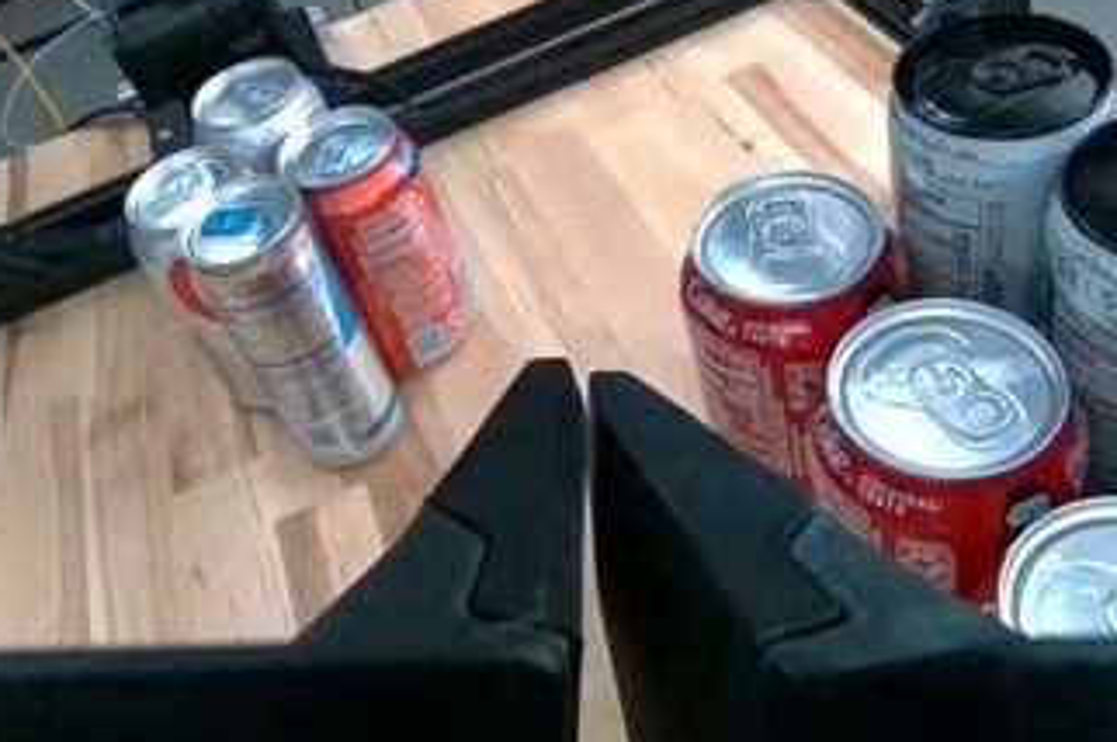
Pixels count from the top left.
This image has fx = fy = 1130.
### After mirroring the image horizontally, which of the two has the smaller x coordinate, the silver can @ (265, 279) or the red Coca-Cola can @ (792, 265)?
the red Coca-Cola can

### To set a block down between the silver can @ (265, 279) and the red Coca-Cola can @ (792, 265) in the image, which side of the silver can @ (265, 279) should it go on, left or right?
right

